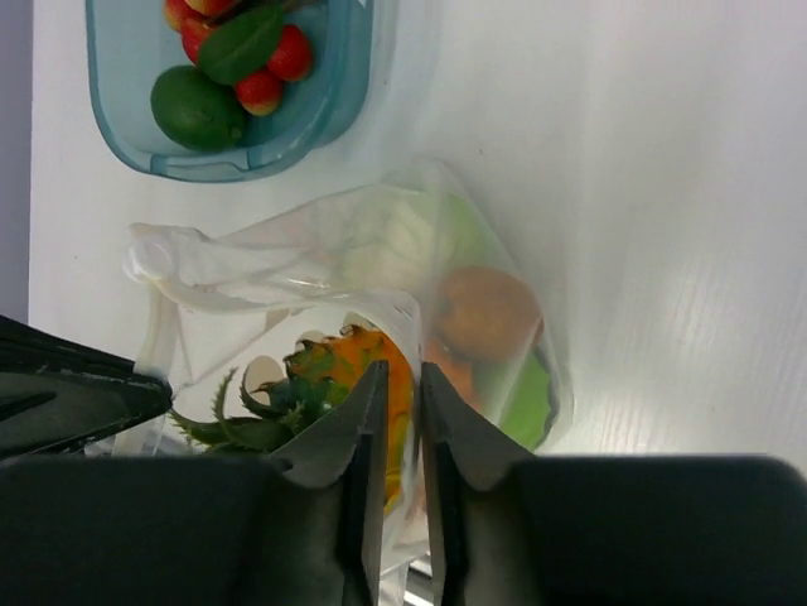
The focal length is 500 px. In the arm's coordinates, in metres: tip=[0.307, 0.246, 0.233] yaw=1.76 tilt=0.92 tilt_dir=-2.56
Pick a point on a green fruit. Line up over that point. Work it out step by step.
Green fruit: at (196, 107)
Going straight down, the gripper lands at: (549, 322)
Offset right in the picture ~ -0.263 m
Offset up in the picture ~ 0.170 m
Picture right, in the arm's axes = (cos(yaw), sin(yaw)) = (cos(1.76), sin(1.76)) = (-0.188, 0.982)
Picture up, in the arm's axes = (-sin(yaw), cos(yaw)) = (-0.982, -0.188)
Move = offset right * picture right + offset up * picture up = -0.263 * (-0.188, 0.982) + 0.170 * (-0.982, -0.188) = (-0.117, -0.290) m
Target = tip + move = (0.307, 0.246) + (-0.117, -0.290) = (0.190, -0.044) m
Length of the move = sqrt((-0.117)**2 + (-0.290)**2) = 0.313 m
Lined up to begin with (within 0.02 m)? 0.313 >= 0.02, so no
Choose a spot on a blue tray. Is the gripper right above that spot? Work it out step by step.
Blue tray: at (126, 139)
Going straight down, the gripper lands at: (549, 322)
Offset right in the picture ~ -0.324 m
Offset up in the picture ~ 0.151 m
Picture right, in the arm's axes = (cos(yaw), sin(yaw)) = (cos(1.76), sin(1.76)) = (-0.188, 0.982)
Picture up, in the arm's axes = (-sin(yaw), cos(yaw)) = (-0.982, -0.188)
Move = offset right * picture right + offset up * picture up = -0.324 * (-0.188, 0.982) + 0.151 * (-0.982, -0.188) = (-0.087, -0.347) m
Target = tip + move = (0.307, 0.246) + (-0.087, -0.347) = (0.220, -0.101) m
Length of the move = sqrt((-0.087)**2 + (-0.347)**2) = 0.358 m
Lined up (within 0.02 m)? 0.358 >= 0.02, so no
